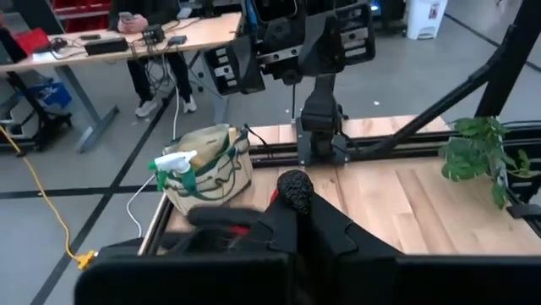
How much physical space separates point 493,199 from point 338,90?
227.6 centimetres

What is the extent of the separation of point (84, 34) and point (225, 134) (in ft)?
7.686

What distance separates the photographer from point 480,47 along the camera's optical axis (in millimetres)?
3093

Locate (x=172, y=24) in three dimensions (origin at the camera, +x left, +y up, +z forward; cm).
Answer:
(83.5, 107.5, 225.1)

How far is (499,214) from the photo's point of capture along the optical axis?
1.759 ft

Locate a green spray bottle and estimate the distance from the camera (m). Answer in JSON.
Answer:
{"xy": [173, 161], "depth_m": 0.524}

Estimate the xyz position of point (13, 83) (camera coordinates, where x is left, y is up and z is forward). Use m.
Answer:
(2.122, 0.585, 2.221)

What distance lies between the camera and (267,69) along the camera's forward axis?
312mm

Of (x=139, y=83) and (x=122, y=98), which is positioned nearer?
(x=139, y=83)

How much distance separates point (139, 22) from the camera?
203.7 cm

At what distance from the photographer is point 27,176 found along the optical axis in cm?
218.5

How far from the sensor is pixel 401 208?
0.571 metres

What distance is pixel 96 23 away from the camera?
4138 mm

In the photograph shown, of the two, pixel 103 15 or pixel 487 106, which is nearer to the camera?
pixel 487 106

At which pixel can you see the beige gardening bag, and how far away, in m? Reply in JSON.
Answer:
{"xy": [212, 169], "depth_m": 0.544}

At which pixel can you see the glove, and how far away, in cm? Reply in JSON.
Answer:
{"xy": [295, 191], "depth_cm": 9.8}

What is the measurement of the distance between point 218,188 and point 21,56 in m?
2.276

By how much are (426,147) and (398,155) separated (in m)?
0.073

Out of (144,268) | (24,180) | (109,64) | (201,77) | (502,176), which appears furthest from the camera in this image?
(109,64)

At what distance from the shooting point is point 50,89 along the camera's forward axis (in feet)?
9.777
